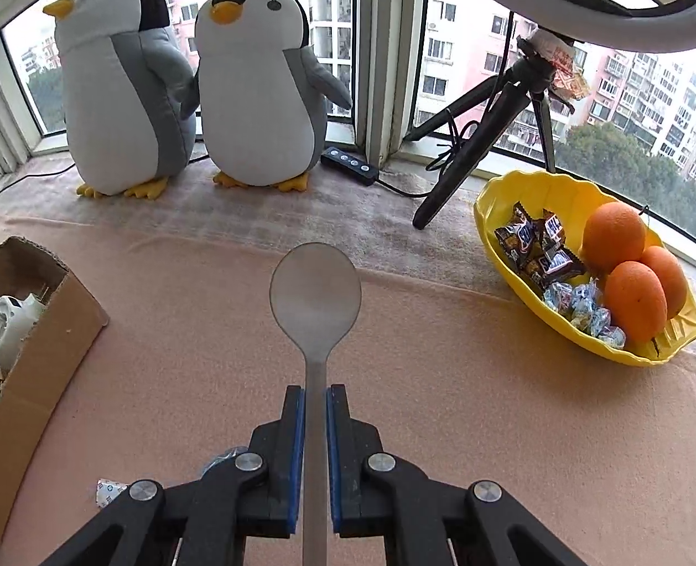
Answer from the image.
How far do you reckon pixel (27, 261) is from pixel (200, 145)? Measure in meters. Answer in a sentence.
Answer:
It comes to 0.267 m.
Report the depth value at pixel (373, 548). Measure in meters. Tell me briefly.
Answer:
0.159 m or so.
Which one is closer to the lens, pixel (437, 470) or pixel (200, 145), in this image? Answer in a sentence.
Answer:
Pixel (437, 470) sits closer.
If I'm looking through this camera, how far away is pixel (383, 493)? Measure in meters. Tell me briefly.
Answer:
Estimated at 0.069 m.
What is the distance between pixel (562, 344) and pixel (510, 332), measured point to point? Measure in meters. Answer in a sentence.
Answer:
That's roughly 0.055 m.
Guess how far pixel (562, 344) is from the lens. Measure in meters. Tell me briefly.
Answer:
0.249 m from the camera.
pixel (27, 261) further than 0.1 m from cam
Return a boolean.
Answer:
True
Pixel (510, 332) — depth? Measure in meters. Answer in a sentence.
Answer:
It's roughly 0.253 m from the lens.
